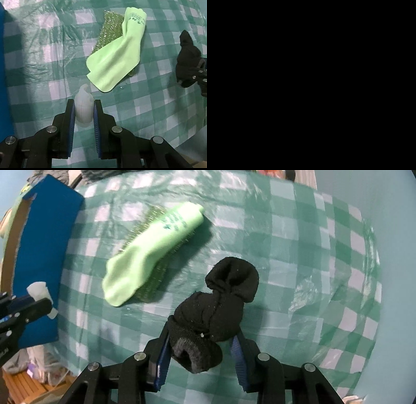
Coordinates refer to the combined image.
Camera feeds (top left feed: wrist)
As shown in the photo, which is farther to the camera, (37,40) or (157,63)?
(157,63)

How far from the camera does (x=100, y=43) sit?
0.692ft

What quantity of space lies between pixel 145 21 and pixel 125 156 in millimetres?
221

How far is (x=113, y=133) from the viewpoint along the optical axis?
0.081 meters

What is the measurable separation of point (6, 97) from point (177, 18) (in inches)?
15.99

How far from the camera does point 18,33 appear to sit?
18.4cm

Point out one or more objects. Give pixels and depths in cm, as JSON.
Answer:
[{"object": "light green sock", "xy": [117, 56], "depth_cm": 19.8}, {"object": "green checked tablecloth", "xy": [44, 29], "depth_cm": 19.6}]

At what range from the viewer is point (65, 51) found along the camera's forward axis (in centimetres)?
20.6

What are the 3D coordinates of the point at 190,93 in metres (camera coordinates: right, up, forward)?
(0.212, -0.029, 0.278)

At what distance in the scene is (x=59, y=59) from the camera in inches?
7.99

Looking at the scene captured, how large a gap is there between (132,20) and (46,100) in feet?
0.616

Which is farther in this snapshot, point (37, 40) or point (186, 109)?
point (186, 109)

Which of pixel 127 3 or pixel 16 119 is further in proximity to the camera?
pixel 127 3

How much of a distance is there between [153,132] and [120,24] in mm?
212

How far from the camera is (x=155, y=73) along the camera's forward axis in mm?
250

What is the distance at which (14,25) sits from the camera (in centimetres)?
18.2

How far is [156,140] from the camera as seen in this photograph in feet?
0.244

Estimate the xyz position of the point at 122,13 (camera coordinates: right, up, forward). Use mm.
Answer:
(42, 136, 237)
